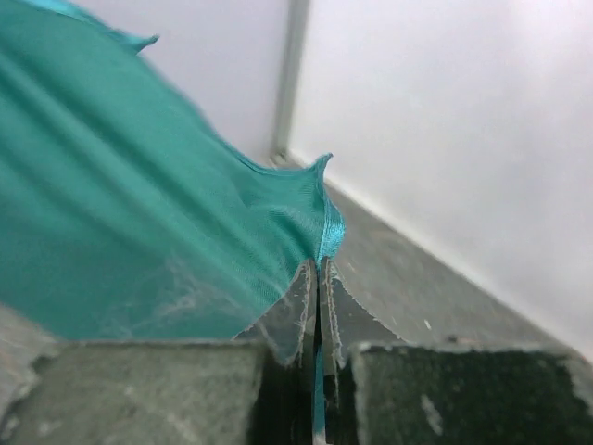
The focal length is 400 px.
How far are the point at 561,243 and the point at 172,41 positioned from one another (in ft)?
2.285

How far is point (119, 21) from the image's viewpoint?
23.26 inches

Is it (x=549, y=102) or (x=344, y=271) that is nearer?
(x=549, y=102)

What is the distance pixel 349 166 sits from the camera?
843 millimetres

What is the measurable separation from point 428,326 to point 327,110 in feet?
1.562

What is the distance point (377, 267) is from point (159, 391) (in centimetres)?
68.7

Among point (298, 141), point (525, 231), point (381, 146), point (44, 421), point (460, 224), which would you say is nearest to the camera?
point (44, 421)

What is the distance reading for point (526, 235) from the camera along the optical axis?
62.6 cm

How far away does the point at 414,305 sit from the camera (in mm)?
642

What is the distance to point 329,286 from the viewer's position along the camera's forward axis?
0.114 metres

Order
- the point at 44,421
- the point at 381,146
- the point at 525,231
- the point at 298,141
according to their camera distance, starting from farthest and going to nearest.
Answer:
the point at 298,141
the point at 381,146
the point at 525,231
the point at 44,421

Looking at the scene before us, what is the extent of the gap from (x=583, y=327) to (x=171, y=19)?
81.9 cm

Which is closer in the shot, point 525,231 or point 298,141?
point 525,231

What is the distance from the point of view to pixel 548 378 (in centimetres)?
3.1

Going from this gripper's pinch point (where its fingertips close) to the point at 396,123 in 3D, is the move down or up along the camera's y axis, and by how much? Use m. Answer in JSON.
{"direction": "up", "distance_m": 0.200}

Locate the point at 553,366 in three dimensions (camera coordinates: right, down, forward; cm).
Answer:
(2.1, 1.2, 3.1)

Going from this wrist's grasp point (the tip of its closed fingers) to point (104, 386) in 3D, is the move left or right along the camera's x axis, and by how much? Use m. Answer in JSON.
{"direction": "left", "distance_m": 0.024}

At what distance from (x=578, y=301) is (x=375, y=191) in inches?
15.91

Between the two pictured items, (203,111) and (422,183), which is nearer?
(422,183)

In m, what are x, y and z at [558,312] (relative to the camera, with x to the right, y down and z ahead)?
(0.435, 0.150, 0.632)

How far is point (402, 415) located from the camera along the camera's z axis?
0.030 m

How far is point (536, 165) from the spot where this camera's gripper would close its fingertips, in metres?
0.568

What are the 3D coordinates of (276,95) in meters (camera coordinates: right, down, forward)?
(-0.042, -0.280, 0.891)

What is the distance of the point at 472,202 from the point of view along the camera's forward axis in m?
0.675

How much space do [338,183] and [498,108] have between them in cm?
36.6

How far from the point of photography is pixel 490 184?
0.641 metres

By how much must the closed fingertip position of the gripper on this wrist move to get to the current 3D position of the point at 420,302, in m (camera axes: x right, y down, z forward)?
(0.196, 0.115, 0.499)
